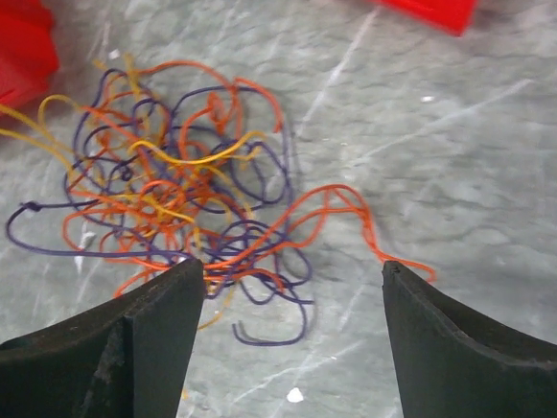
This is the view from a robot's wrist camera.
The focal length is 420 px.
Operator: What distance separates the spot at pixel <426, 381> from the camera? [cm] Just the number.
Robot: 9.0
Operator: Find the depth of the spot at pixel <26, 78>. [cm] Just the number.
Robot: 26.2
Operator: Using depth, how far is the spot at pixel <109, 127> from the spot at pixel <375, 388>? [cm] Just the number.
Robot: 23.3
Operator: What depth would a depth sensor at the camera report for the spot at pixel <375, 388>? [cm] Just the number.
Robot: 22.4
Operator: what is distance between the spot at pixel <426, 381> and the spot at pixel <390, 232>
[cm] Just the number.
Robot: 13.2
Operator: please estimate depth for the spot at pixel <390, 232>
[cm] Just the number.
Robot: 21.7
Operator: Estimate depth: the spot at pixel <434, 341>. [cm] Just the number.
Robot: 8.4
